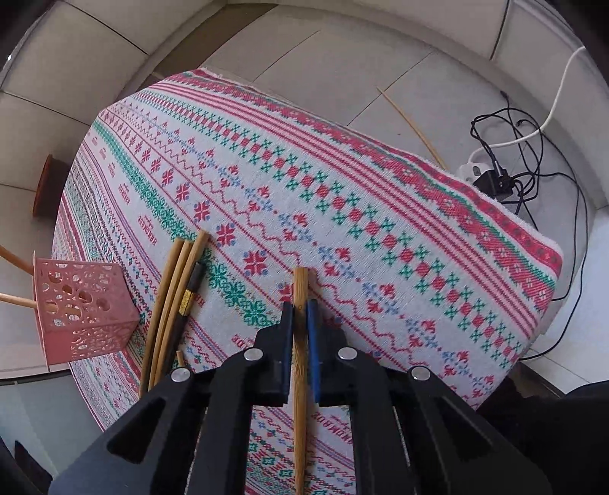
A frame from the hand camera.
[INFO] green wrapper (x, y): Can't see any green wrapper.
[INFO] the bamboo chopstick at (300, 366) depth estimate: 12.2 centimetres.
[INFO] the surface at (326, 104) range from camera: 41.6 centimetres.
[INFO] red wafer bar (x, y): Not in frame.
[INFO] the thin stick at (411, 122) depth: 36.0 centimetres.
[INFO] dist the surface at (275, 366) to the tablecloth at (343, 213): 8.4 centimetres.
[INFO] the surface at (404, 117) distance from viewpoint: 36.5 centimetres.
